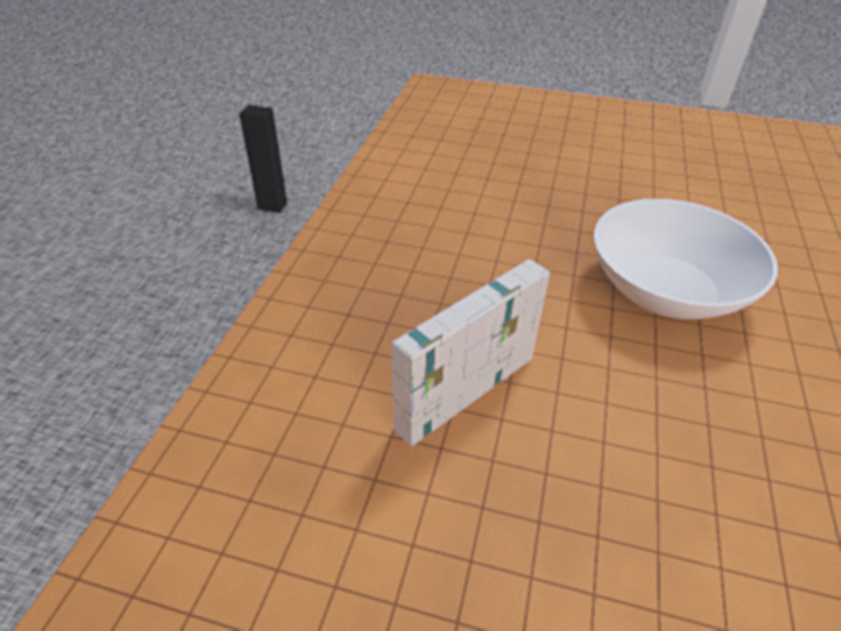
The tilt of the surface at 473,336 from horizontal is 90°.
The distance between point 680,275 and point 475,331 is 19.0 centimeters.
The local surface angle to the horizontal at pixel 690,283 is 0°.
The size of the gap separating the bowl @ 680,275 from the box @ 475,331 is 6.3 centimeters.
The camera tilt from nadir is 47°.
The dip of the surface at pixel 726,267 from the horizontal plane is 47°.
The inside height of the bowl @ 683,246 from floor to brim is 3.0 centimeters.
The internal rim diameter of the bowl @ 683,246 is 10.3 centimeters.
